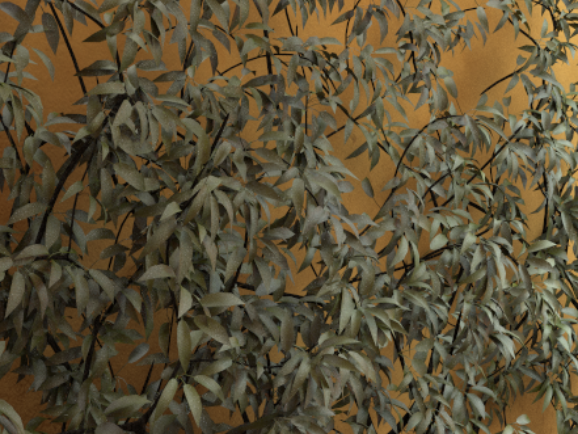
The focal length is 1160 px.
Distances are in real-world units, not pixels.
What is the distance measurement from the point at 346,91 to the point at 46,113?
0.82 metres

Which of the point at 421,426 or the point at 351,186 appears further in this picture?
the point at 351,186

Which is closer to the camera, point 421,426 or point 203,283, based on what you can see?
point 203,283

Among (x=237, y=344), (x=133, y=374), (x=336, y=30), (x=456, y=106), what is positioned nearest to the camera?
(x=237, y=344)

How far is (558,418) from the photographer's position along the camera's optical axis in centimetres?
312

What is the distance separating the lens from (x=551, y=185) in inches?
117

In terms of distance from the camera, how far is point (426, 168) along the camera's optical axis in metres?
2.83

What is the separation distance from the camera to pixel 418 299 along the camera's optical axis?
7.92 ft

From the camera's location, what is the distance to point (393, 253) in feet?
8.18

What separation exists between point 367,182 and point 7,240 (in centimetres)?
93

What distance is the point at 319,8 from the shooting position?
9.36 ft

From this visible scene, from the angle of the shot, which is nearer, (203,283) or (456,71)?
(203,283)

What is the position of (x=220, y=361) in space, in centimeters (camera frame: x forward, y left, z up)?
(206, 12, -25)

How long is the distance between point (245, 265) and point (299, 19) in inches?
27.2

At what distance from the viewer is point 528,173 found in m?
3.36

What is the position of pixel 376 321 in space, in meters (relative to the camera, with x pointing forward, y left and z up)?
(2.29, -0.17, -0.21)

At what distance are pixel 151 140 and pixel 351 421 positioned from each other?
0.74m

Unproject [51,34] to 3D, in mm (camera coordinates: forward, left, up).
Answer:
(2151, 433, 334)

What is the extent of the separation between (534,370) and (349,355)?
3.50ft

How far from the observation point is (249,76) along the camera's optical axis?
2721 millimetres

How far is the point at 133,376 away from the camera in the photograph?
253 centimetres

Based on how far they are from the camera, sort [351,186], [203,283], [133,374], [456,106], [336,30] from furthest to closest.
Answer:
[456,106] → [336,30] → [351,186] → [133,374] → [203,283]

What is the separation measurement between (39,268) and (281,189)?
0.87 meters
